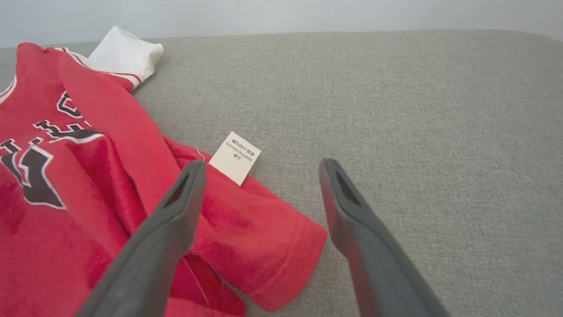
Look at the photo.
How far is the surface at x=163, y=144 to the surface at x=44, y=154 in cm? Just the number.
=> 6.8
How far is the surface at x=291, y=124 to the surface at x=197, y=24 in cm? Just the number.
=> 43.8
How far is the surface at x=306, y=298 to the surface at x=127, y=25 in cm? Just the number.
=> 64.3
